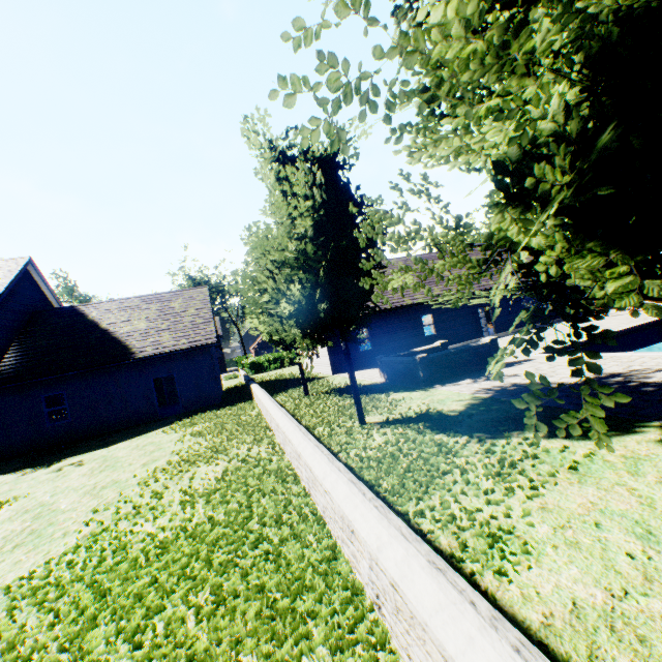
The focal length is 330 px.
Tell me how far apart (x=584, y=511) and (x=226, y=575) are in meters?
4.02

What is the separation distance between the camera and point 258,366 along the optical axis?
37.8 metres

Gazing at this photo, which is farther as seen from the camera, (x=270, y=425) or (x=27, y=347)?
(x=27, y=347)

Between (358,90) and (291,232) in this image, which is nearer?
(358,90)

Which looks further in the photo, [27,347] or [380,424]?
[27,347]

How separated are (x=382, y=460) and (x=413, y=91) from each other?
5.60 m

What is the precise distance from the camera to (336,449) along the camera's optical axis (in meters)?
7.15

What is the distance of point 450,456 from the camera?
5551 millimetres

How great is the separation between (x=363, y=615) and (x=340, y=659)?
0.42 metres

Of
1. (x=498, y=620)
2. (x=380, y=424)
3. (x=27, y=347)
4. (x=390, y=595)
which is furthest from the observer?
(x=27, y=347)

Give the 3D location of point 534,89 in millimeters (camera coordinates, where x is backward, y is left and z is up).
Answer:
(-1609, -988, 1174)

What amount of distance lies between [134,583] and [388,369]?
1135 cm

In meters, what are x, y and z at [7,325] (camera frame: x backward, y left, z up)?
(-18.11, 17.68, 0.31)

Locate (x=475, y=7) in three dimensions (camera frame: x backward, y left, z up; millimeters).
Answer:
(-1335, -582, 1304)

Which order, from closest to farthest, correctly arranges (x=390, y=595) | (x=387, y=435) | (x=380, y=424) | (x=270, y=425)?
(x=390, y=595)
(x=387, y=435)
(x=380, y=424)
(x=270, y=425)

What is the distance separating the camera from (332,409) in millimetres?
10867

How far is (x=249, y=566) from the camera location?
3.75 meters

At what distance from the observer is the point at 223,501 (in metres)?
5.57

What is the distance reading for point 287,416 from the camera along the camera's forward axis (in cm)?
755

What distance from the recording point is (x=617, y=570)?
2.76 m

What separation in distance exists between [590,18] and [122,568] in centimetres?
636

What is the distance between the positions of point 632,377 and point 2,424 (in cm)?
2448

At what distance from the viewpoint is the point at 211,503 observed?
228 inches
